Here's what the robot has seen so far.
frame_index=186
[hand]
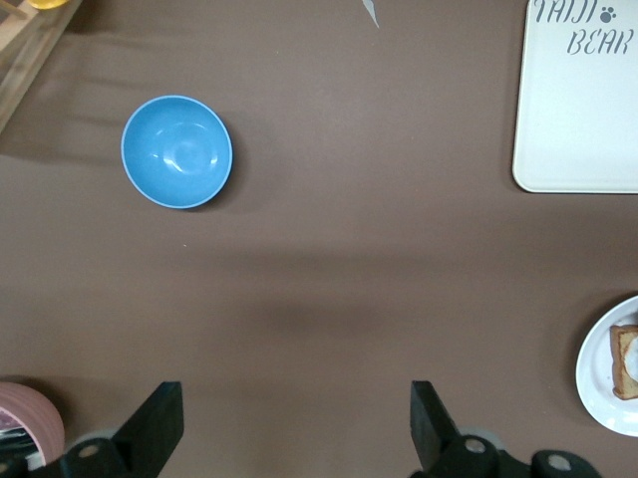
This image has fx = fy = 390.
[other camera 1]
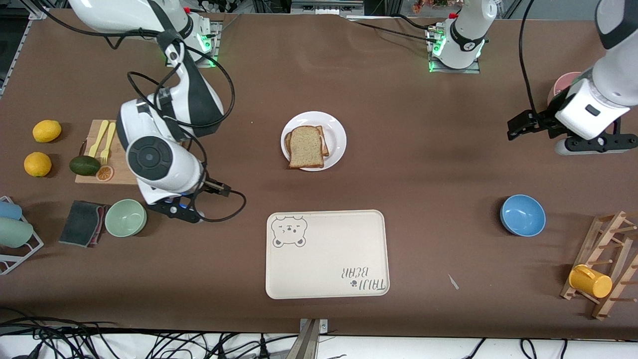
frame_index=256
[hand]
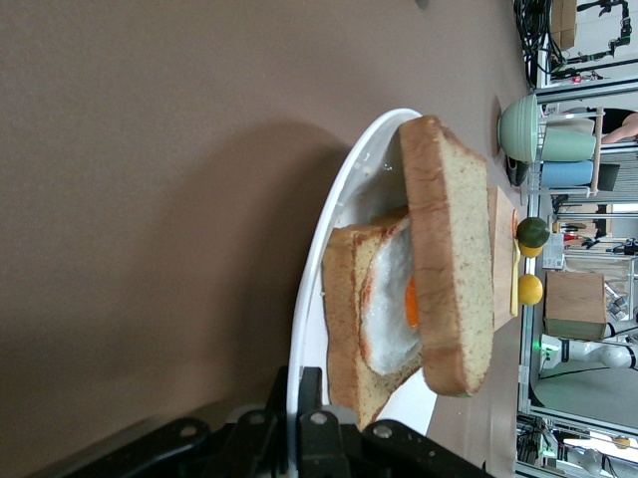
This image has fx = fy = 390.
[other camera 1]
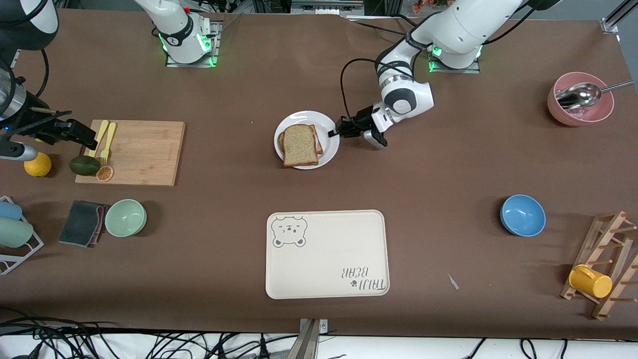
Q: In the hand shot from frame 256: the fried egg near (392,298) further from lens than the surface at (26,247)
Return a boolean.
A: True
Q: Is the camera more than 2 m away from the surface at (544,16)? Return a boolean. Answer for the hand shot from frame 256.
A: False
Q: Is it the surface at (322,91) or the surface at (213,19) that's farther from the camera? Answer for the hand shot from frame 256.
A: Seen from the camera, of the surface at (322,91) and the surface at (213,19) the further one is the surface at (322,91).
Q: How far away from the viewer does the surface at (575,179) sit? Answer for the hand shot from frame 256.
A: The camera sees the surface at (575,179) at a depth of 0.953 m.
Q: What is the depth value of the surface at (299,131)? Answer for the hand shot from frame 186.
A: The photo places the surface at (299,131) at a depth of 0.513 m.
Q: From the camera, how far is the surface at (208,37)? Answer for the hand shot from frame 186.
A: Relative to the camera, the surface at (208,37) sits at a depth of 0.492 m.
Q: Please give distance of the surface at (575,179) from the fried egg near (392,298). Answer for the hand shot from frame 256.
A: In the real scene, the surface at (575,179) and the fried egg near (392,298) are separated by 0.994 m, point to point.
